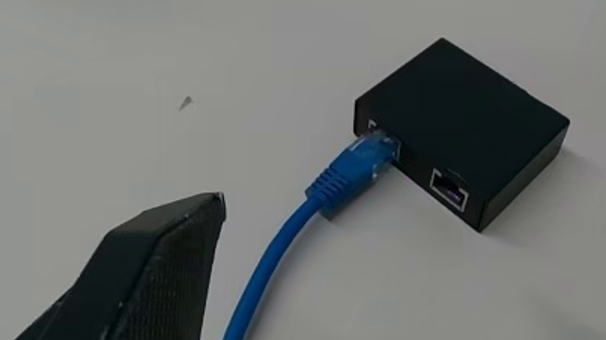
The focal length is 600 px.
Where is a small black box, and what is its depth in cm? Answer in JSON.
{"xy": [477, 137], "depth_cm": 18.0}
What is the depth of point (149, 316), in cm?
6.9
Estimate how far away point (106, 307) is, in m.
0.064
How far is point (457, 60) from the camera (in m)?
0.197
